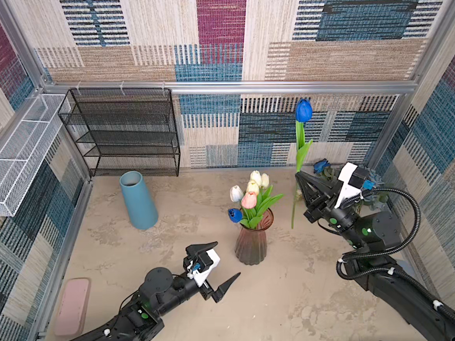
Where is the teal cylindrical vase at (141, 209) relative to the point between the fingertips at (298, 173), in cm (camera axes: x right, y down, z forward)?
-43.4, 9.3, 30.5
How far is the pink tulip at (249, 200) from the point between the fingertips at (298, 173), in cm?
13.7
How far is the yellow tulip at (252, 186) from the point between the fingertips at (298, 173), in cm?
12.6
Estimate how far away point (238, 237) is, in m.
0.95
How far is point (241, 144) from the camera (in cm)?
119.6
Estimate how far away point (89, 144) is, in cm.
115.8
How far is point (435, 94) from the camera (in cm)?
90.8
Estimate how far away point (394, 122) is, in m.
1.09
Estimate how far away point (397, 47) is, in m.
0.91
